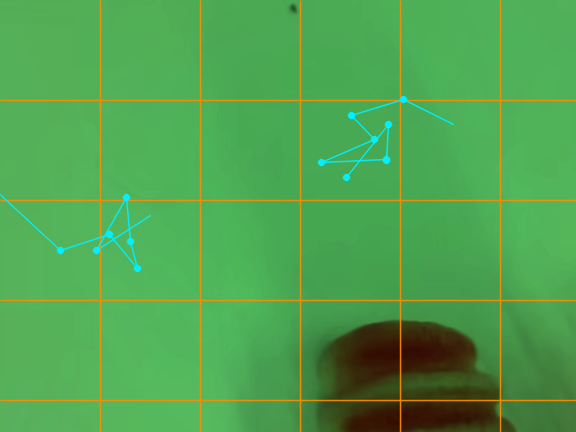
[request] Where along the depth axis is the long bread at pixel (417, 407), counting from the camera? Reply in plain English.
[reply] Somewhere near 18.7 centimeters.
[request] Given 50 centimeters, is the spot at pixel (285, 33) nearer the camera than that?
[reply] Yes
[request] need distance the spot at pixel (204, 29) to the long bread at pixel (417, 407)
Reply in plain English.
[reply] 18.5 centimeters
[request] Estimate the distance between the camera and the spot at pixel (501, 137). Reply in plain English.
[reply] Somewhere near 31.5 centimeters.
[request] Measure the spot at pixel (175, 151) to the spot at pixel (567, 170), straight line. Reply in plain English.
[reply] That's roughly 18.8 centimeters.
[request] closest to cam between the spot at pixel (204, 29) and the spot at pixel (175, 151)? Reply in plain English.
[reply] The spot at pixel (175, 151) is nearer the lens.
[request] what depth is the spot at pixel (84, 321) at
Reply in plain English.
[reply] It's about 20.7 centimeters away.
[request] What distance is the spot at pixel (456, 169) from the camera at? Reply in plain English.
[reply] It's 29.5 centimeters away.
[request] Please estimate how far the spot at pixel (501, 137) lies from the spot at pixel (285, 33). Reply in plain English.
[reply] Roughly 11.3 centimeters.
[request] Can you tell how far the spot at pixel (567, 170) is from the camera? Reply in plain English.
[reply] Close to 31.8 centimeters.
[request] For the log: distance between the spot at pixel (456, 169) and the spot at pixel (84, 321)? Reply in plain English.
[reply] Around 17.2 centimeters.
